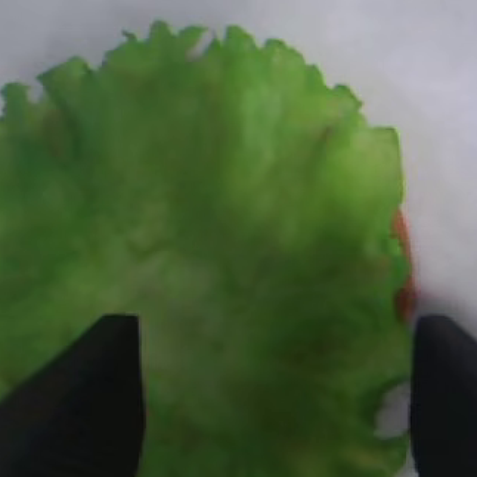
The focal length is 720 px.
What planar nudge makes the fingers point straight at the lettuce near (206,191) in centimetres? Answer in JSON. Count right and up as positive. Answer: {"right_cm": -1.5, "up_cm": 1.6}
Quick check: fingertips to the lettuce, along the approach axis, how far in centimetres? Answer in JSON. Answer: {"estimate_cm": 3.6}
